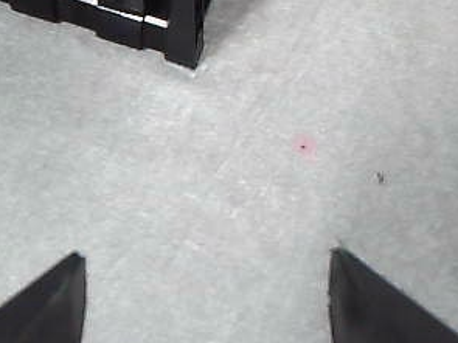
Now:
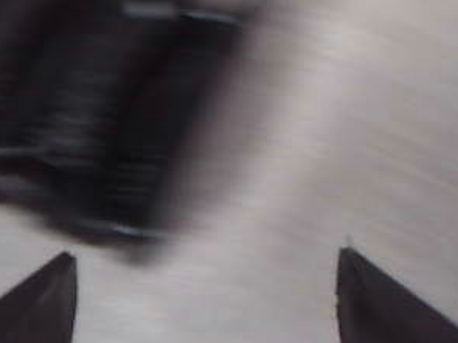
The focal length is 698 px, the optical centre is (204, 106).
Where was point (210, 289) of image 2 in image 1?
[245, 80]
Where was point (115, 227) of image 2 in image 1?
[154, 21]
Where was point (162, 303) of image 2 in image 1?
[203, 94]
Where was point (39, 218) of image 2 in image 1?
[88, 33]
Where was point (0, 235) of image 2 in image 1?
[55, 51]
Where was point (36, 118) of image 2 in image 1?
out of view
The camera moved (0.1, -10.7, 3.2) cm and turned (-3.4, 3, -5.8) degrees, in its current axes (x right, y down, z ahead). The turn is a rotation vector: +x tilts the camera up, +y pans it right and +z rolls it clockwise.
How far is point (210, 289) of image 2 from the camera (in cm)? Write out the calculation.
Match in image 1: (245, 80)
Lens distortion: small
With the camera's turn undone = (245, 80) rotated by (3.4, -3, 5.8) degrees = (213, 41)
Shift in y = 41 − 289 = -248 px
Pixels from centre = 41 − 106 = -65 px
Depth = (focal length × move down − pixels from centre × move ahead) ÷ shift = (698 × (-10.7) − (-65) × 3.2) ÷ (-248) = (-7468.6 − (-208)) ÷ (-248) = -7260.6 ÷ (-248) = 29.3 cm
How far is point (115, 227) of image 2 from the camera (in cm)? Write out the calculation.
Match in image 1: (154, 21)
Lens distortion: small
With the camera's turn undone = (154, 21) rotated by (3.4, -3, 5.8) degrees = (128, -28)
Shift in y = -28 − 227 = -255 px
Pixels from centre = -28 − 106 = -134 px
Depth = (focal length × move down − pixels from centre × move ahead) ÷ shift = (698 × (-10.7) − (-134) × 3.2) ÷ (-255) = (-7468.6 − (-428.8)) ÷ (-255) = -7039.8 ÷ (-255) = 27.6 cm
